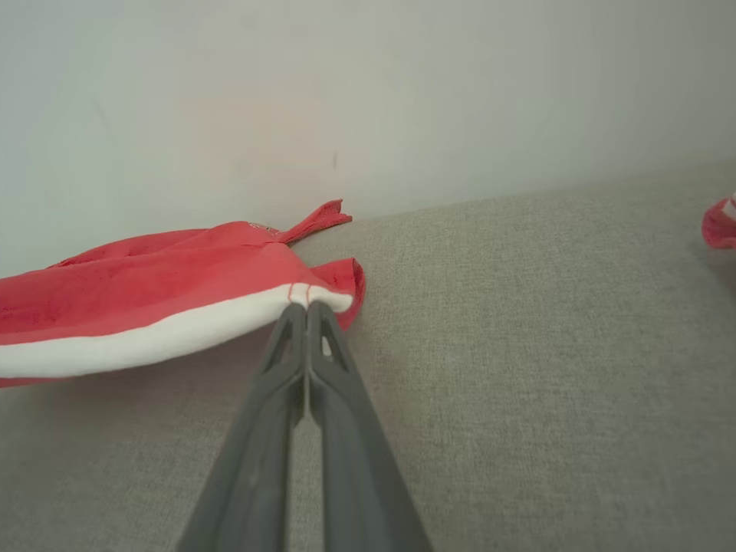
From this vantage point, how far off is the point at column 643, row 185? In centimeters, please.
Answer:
27.8 cm
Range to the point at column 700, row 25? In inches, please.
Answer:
13.1 in
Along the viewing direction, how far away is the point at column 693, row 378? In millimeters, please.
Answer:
157 mm
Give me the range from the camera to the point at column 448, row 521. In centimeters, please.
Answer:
13.6 cm
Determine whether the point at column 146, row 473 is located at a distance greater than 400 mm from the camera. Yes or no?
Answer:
no
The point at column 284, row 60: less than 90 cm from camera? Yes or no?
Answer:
yes
